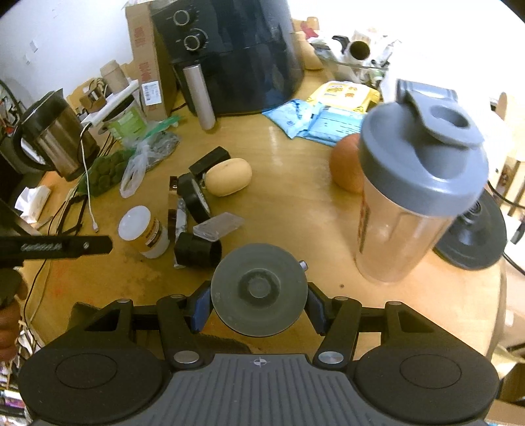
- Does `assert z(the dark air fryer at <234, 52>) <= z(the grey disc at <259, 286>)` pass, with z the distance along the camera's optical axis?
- no
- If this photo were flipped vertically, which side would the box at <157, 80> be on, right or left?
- left
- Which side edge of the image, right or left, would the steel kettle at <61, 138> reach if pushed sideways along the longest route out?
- right
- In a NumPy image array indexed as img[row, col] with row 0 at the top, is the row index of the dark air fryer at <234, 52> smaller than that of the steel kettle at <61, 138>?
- yes
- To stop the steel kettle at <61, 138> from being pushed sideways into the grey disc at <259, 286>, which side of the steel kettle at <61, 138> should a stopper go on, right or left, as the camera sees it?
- right
